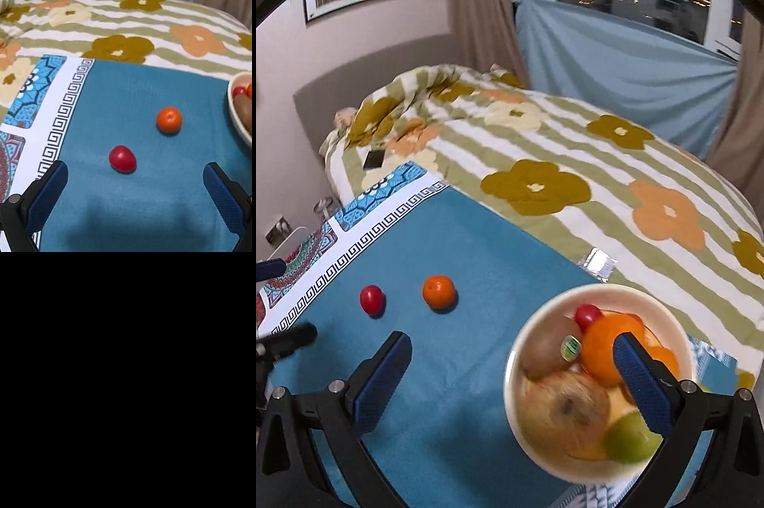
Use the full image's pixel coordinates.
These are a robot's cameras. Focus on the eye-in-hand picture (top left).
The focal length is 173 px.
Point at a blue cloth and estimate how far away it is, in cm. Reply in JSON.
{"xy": [137, 209], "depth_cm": 19.0}
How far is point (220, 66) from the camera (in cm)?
64.9
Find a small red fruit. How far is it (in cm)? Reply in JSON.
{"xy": [122, 159], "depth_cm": 20.3}
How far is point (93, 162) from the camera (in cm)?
22.0
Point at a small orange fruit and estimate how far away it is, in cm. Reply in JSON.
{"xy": [169, 120], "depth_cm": 23.3}
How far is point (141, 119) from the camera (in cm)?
26.3
